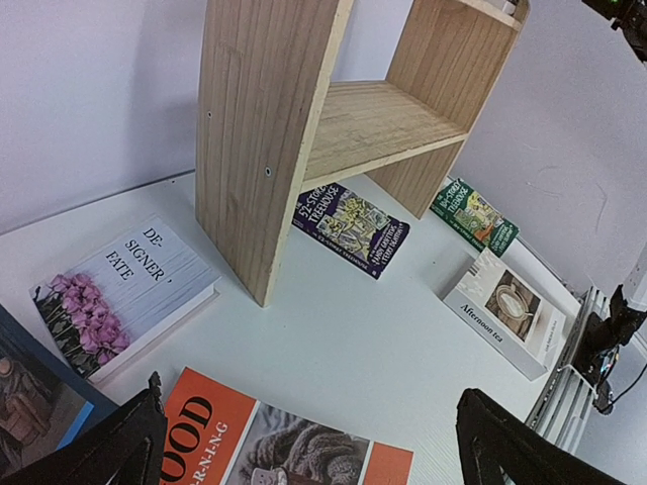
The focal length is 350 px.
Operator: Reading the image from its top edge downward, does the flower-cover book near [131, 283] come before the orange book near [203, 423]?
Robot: yes
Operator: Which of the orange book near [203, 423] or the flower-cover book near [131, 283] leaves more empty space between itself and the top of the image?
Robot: the orange book
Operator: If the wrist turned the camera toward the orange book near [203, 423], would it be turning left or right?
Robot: left
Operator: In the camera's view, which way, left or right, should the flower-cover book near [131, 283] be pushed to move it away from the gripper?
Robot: left
